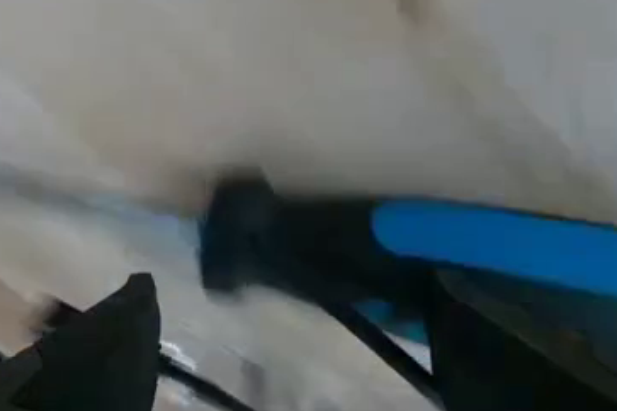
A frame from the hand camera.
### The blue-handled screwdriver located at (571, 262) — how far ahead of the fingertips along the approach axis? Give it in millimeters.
10 mm

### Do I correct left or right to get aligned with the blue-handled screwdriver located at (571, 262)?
right

